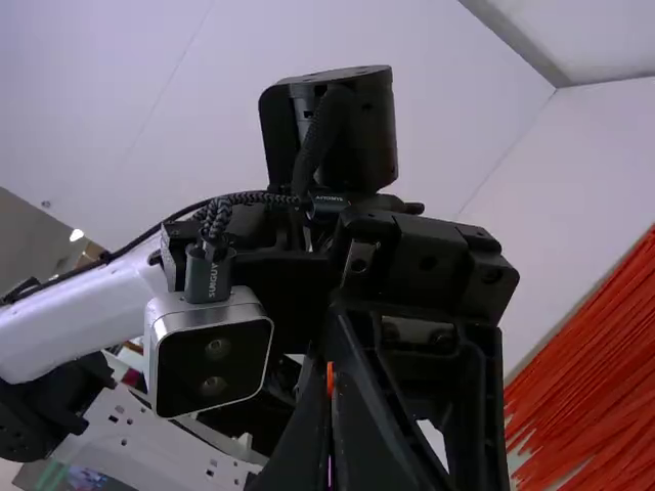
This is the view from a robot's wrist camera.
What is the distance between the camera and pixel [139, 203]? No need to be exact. roughly 30 inches
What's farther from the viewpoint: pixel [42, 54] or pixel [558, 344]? pixel [42, 54]
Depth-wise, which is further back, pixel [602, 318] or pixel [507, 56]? pixel [507, 56]
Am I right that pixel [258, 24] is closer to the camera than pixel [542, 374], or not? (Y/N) N
